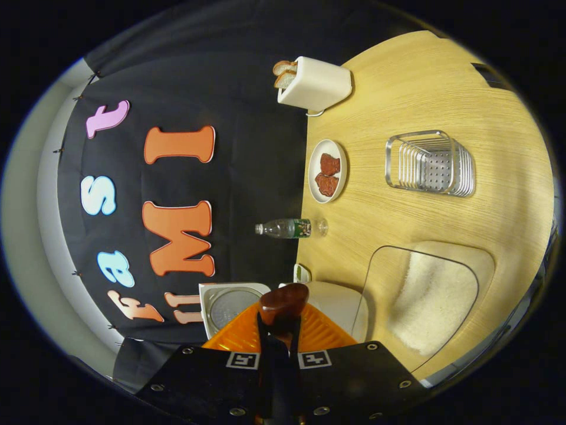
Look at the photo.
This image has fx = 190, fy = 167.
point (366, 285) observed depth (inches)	15.5
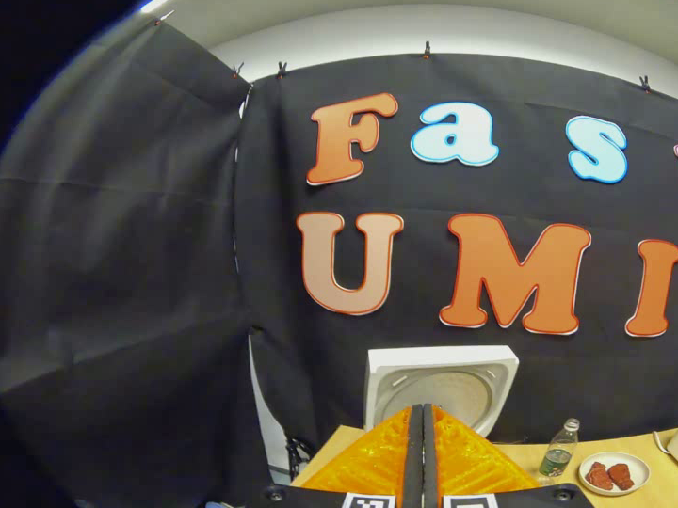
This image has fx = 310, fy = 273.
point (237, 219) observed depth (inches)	37.5
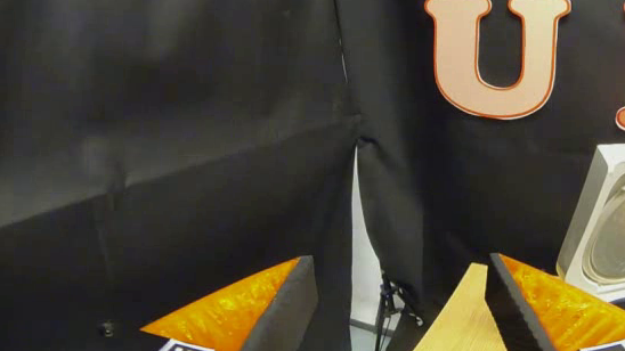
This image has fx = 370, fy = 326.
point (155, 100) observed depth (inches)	19.0
